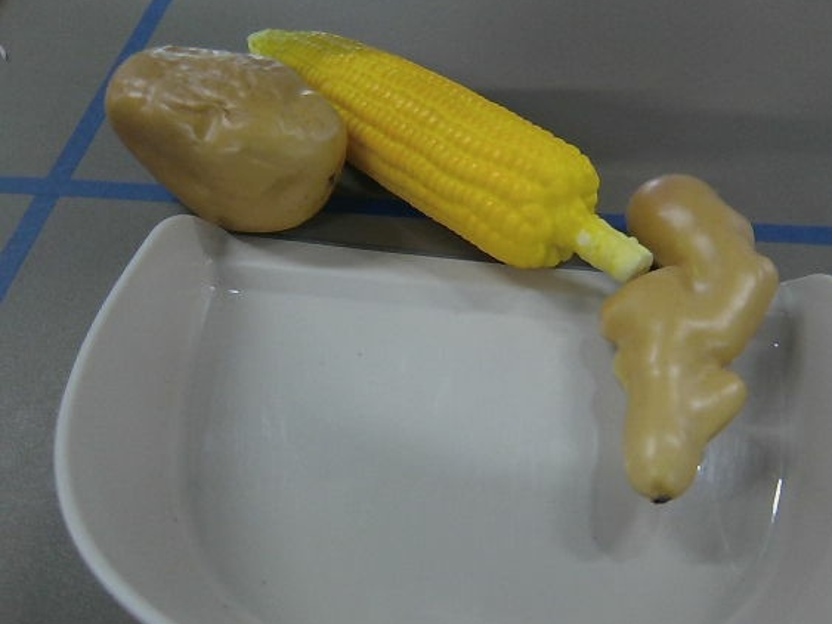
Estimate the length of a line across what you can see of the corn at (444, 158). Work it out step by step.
Actual size ≈ 4.9 cm
Edge pixels: (416, 208), (482, 96)
Size in pixels = √((482 - 416)² + (208 - 96)²) = 130 px
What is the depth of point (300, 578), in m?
0.199
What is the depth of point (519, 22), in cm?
36.6
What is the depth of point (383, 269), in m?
0.260
